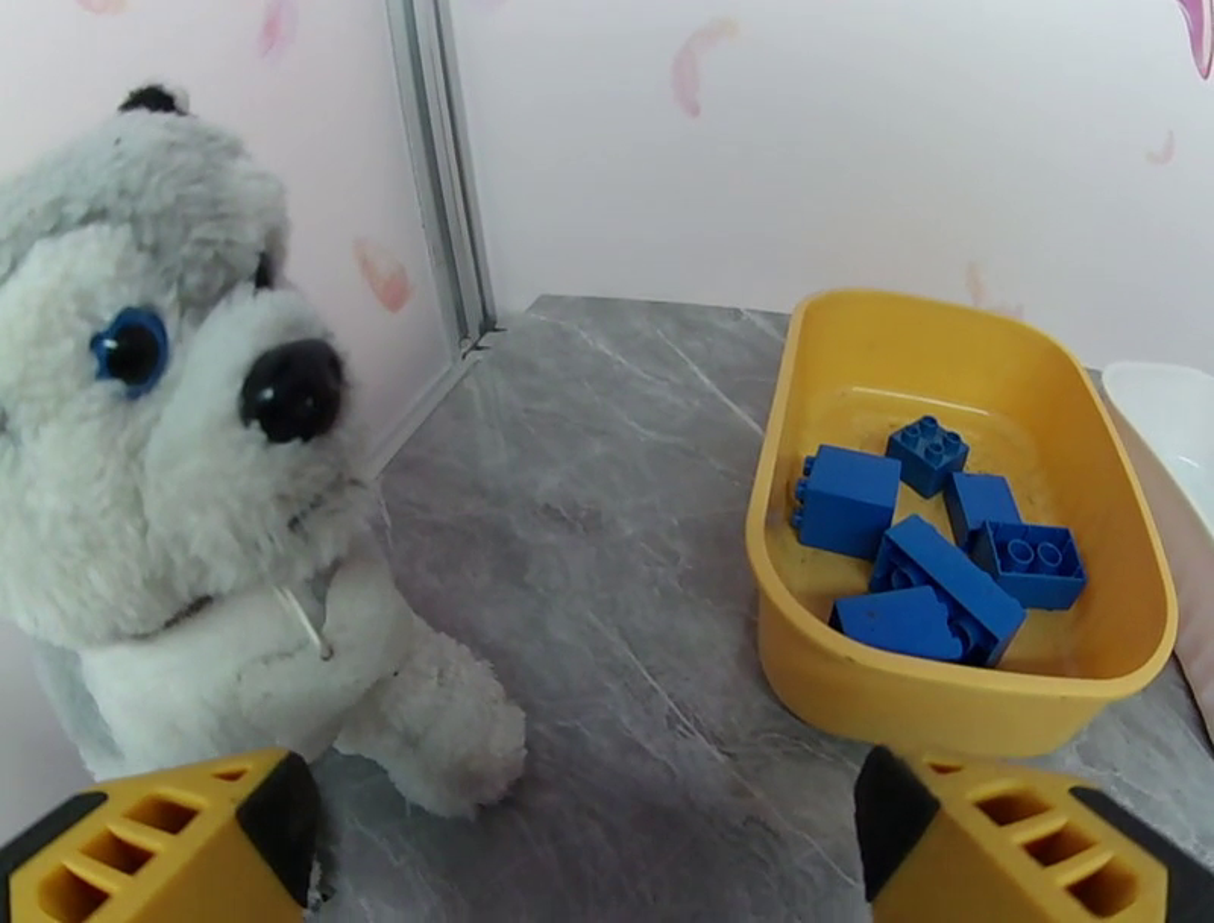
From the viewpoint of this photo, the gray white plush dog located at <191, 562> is 90 mm away.
